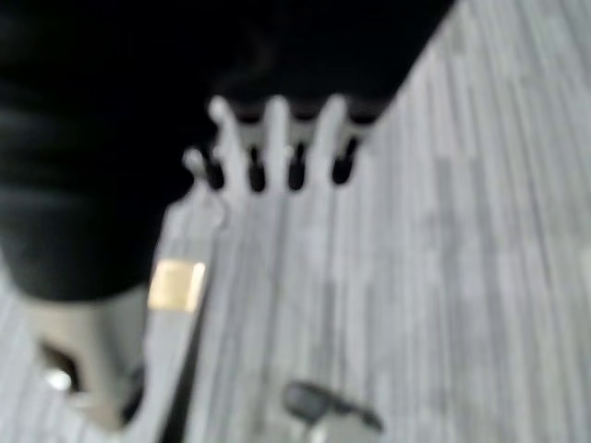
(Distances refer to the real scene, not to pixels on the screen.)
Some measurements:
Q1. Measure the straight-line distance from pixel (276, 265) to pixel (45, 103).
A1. Roughly 61.3 cm.

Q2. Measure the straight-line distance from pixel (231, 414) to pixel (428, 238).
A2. Roughly 54.0 cm.

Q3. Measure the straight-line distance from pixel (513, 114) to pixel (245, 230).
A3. Roughly 70.0 cm.

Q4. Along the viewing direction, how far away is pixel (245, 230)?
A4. Roughly 71.2 cm.

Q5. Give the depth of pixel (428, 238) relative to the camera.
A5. Roughly 62.9 cm.

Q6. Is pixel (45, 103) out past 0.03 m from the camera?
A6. Yes.

